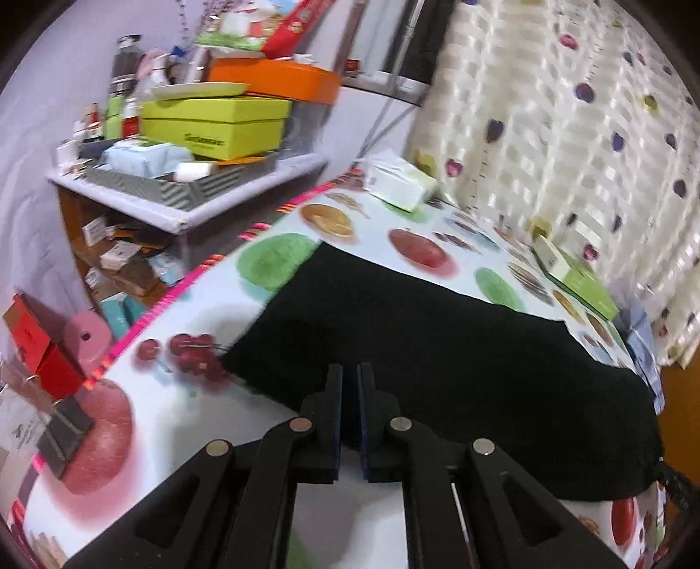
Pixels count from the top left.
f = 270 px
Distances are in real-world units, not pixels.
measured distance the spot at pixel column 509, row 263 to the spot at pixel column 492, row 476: 441 millimetres.
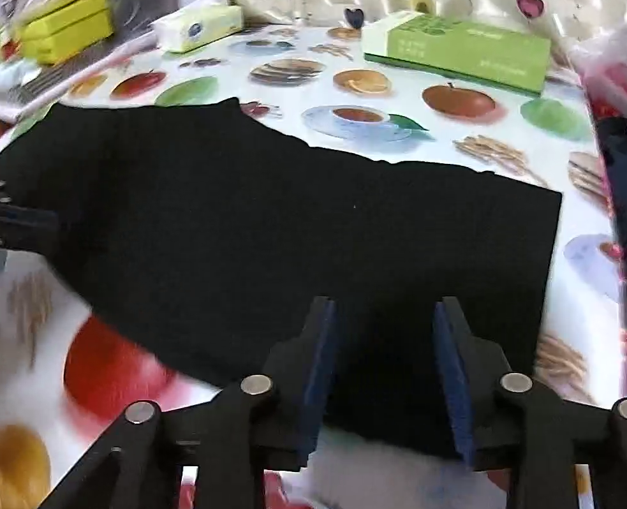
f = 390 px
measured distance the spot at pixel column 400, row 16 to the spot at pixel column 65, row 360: 570 millimetres.
